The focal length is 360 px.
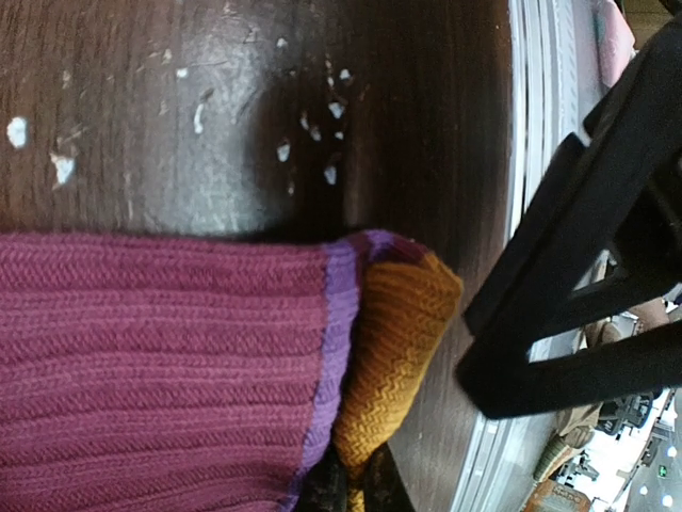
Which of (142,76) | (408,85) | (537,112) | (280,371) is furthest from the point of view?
(537,112)

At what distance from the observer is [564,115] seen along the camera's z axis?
7.50 inches

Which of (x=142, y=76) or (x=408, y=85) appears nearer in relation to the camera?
(x=142, y=76)

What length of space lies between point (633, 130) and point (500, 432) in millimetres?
241

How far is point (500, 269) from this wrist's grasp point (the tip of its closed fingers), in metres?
0.074

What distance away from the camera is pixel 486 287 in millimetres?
117

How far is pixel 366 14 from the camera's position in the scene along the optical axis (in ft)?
0.241

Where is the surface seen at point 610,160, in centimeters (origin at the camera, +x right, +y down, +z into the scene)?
(4.3, -1.8, 4.7)

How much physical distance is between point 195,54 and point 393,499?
0.091m

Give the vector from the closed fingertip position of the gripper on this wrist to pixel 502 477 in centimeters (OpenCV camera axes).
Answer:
(14.3, 14.7, 18.7)

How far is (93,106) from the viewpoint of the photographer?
0.135ft

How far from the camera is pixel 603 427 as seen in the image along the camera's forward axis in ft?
6.903

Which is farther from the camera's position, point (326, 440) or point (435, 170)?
point (435, 170)

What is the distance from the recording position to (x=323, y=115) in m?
0.072

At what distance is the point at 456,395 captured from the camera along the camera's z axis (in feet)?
0.497

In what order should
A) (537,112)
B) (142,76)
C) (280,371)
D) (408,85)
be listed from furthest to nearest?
(537,112)
(408,85)
(280,371)
(142,76)

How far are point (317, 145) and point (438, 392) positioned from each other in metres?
0.109

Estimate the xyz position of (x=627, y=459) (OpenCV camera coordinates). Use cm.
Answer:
(235.8, 163.9, 212.6)

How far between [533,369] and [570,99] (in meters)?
0.228

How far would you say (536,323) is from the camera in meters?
0.062

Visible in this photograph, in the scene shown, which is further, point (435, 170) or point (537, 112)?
point (537, 112)

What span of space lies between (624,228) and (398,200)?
78 millimetres

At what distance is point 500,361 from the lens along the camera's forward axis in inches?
2.64

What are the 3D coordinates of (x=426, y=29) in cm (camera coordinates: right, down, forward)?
(2.3, -7.1, 9.0)

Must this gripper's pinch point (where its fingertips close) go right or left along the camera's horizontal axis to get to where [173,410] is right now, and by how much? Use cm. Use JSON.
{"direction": "left", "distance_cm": 3.2}

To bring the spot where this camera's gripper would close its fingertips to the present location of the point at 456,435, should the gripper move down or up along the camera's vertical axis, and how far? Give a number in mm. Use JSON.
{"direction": "down", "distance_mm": 35}

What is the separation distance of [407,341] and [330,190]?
3.7 cm
